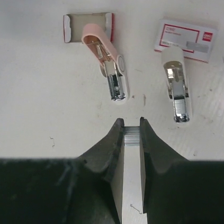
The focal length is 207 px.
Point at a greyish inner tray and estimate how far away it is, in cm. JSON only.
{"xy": [79, 24], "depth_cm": 28.8}
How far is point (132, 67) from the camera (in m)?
0.279
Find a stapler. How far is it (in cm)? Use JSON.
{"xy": [109, 61], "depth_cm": 26.9}
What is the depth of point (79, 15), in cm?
28.6
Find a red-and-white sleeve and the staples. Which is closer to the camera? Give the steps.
Red-and-white sleeve: pixel (185, 40), depth ~ 24.5 cm
Staples: pixel (132, 137), depth ~ 14.6 cm
Depths: 14.6 < 24.5
Closer: staples
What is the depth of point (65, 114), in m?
0.316
